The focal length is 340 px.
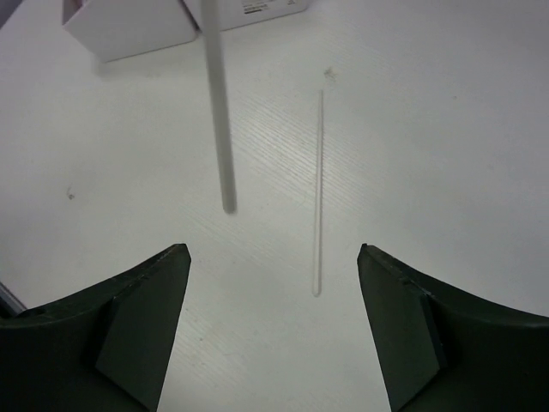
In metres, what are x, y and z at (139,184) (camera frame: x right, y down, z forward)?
(-0.162, -0.024, 0.413)

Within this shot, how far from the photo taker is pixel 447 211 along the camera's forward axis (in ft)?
1.131

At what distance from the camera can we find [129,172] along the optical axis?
1.375ft

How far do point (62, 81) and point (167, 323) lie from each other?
0.481 m

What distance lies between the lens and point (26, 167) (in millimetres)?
449

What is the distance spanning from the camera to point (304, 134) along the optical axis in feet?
1.277

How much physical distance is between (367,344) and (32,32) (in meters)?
0.621

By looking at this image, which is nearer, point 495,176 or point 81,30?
point 495,176

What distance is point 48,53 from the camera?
483 mm

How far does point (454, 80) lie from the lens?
371mm

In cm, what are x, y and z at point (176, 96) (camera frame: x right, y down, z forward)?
(-12.2, -13.8, 43.0)

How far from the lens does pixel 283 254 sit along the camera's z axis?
36.5 centimetres

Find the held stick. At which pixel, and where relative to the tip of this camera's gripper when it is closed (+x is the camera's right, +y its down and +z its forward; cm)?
(219, 112), offset (-6.4, -13.4, 26.6)

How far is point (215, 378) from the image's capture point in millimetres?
350

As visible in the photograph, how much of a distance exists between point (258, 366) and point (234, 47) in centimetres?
37.8

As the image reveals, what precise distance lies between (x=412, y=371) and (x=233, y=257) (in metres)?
0.295

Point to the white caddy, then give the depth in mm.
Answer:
(129,25), 400 mm

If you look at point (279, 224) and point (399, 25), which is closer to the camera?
point (279, 224)

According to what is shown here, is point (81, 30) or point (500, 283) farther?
point (81, 30)
